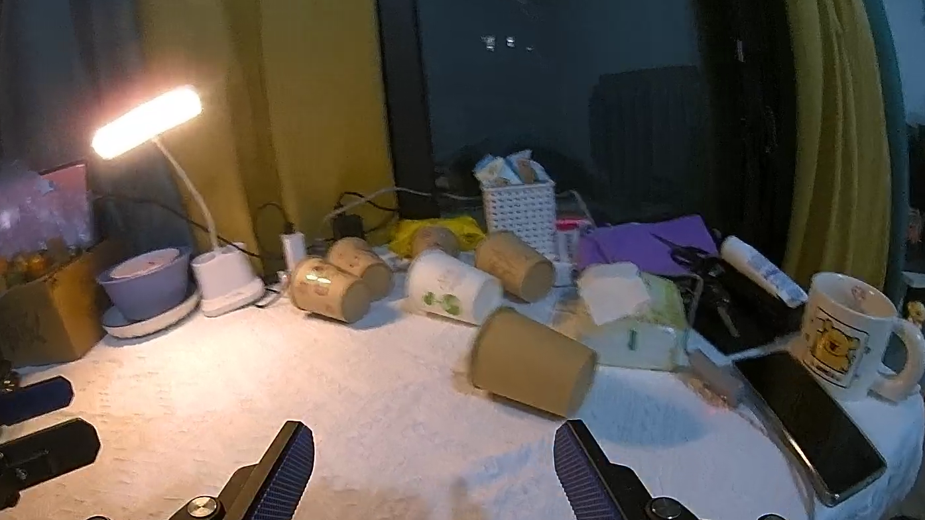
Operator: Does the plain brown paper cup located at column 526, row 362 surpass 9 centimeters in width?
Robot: No.
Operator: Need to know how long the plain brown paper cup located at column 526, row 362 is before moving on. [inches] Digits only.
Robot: 3.5
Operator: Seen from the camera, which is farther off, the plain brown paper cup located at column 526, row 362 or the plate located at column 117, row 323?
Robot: plate
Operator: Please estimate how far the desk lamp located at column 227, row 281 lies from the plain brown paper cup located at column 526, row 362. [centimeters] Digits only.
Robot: 49.2
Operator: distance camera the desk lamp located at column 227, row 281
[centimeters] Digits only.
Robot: 57.6
